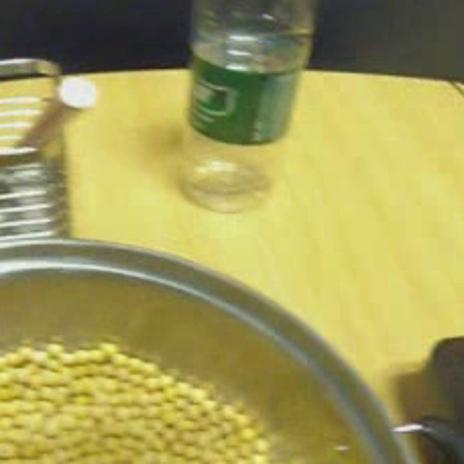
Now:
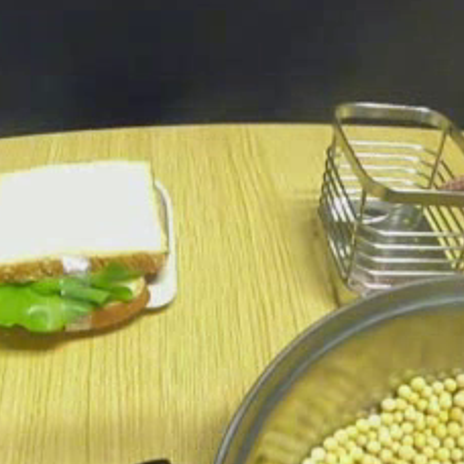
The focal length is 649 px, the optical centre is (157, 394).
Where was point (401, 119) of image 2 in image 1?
[1, 74]
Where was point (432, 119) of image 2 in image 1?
[38, 68]
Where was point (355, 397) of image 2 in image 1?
out of view
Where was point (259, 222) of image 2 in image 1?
out of view
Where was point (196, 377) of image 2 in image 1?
out of view
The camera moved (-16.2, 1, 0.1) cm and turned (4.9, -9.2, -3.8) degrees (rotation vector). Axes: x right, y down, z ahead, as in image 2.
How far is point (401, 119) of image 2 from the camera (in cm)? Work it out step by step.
In image 1: (1, 74)
Lens distortion: too large to triangulate
Estimated depth ≈ 33.5 cm
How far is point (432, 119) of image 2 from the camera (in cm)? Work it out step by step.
In image 1: (38, 68)
Lens distortion: too large to triangulate
Estimated depth ≈ 32.6 cm
